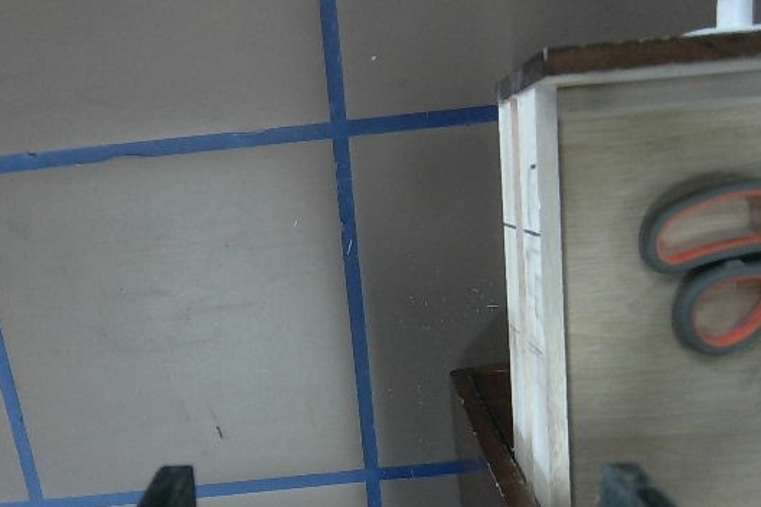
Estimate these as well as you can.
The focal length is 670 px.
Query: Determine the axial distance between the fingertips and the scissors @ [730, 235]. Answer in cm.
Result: Around 16.9cm.
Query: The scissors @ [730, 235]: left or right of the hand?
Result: Right.
